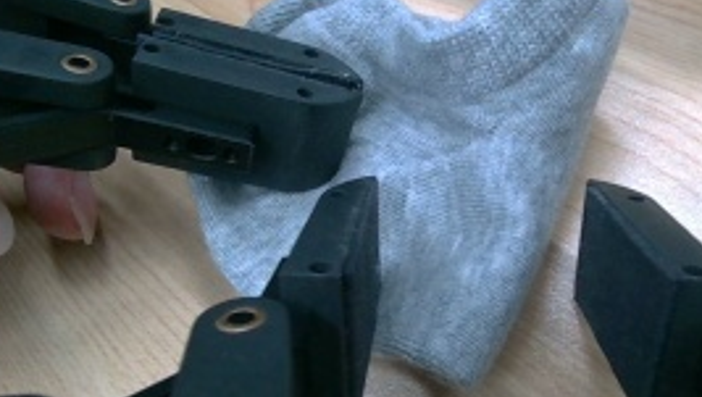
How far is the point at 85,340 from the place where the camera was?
0.463ft

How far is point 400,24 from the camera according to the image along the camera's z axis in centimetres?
10.3

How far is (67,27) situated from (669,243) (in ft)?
0.382

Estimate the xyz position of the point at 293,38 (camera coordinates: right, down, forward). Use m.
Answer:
(-0.012, -0.033, 0.123)

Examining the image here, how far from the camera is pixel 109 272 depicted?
150 millimetres

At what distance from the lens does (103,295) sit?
0.481ft

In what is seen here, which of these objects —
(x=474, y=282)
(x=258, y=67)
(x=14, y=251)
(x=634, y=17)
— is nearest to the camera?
(x=474, y=282)

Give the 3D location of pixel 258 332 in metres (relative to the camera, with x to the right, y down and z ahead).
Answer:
(-0.010, 0.014, 0.063)

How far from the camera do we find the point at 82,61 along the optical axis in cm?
10.0

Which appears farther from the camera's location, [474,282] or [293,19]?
[293,19]

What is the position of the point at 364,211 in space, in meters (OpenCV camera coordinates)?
(0.002, 0.002, 0.084)

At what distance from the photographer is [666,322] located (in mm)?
62

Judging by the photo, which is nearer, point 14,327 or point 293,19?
point 293,19

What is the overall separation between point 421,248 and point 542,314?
0.099 feet

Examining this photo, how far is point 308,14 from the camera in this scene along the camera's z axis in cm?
11.8

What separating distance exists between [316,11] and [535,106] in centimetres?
4.9

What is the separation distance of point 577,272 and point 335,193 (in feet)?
0.142

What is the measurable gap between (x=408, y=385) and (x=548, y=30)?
2.69 inches

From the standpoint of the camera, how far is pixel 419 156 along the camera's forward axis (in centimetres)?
10.1

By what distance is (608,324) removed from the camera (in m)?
0.079

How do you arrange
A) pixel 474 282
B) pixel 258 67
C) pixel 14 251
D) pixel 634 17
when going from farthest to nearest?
pixel 14 251, pixel 634 17, pixel 258 67, pixel 474 282

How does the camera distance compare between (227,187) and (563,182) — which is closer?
(563,182)
